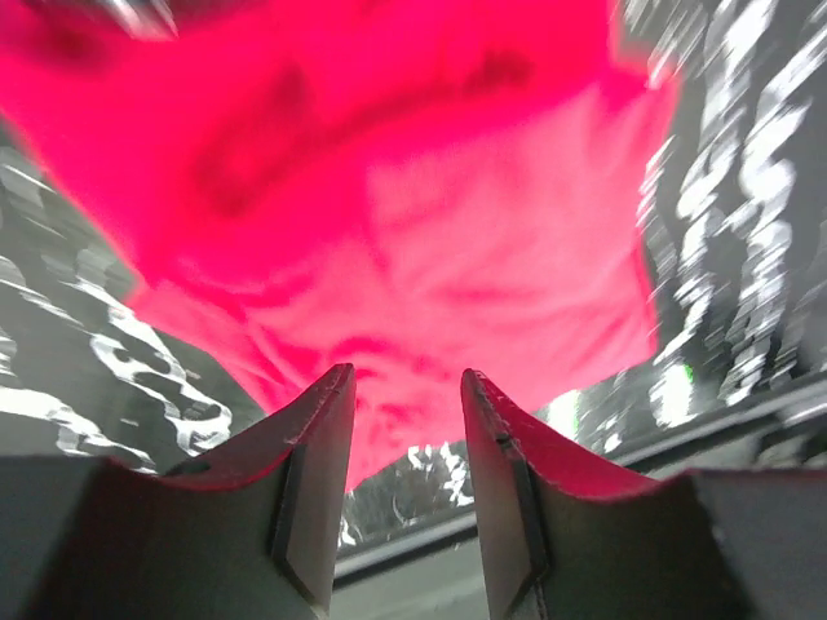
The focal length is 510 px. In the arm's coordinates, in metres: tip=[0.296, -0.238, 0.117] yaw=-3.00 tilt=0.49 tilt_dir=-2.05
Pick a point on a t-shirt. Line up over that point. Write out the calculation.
T-shirt: at (388, 194)
Spot straight below the gripper: (357, 281)
Gap right in the picture ≈ 0.011 m
Gap up in the picture ≈ 0.038 m
Picture right, in the arm's axes = (cos(yaw), sin(yaw)) = (cos(-3.00), sin(-3.00)) = (-0.990, -0.141)
Picture up, in the arm's axes = (-sin(yaw), cos(yaw)) = (0.141, -0.990)
Move = gap right * picture right + gap up * picture up = 0.011 * (-0.990, -0.141) + 0.038 * (0.141, -0.990) = (-0.006, -0.039) m
Goal = tip + move = (0.296, -0.238) + (-0.006, -0.039) = (0.290, -0.277) m
Distance to move = sqrt((-0.006)^2 + (-0.039)^2) = 0.039 m
Already lined up (within 0.02 m)? 0.039 >= 0.02, so no
